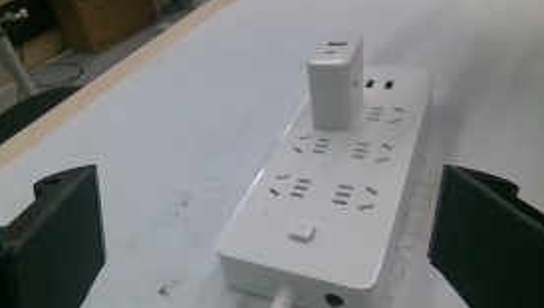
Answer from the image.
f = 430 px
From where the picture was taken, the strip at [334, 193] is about 25.2 cm away.
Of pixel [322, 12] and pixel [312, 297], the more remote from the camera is pixel [322, 12].
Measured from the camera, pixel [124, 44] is 265.4 cm away.
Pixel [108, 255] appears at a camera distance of 27.6 cm.
